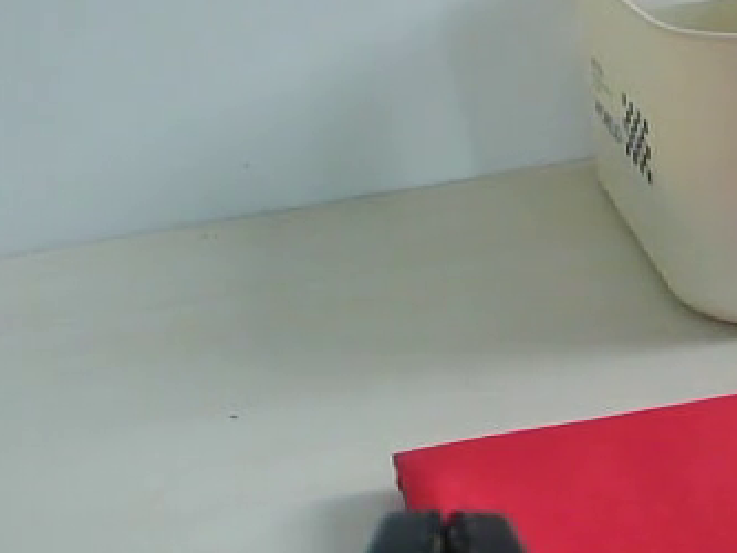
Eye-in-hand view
From the camera's point of view, is point (589, 47) or point (722, 98) farther away? Format: JSON
=> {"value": "point (589, 47)"}
From the camera's point of view, is point (82, 248) or point (337, 516) farther away? Format: JSON
=> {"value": "point (82, 248)"}
From the camera's point of view, is point (561, 545) or point (390, 191) farther away? Format: JSON
=> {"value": "point (390, 191)"}
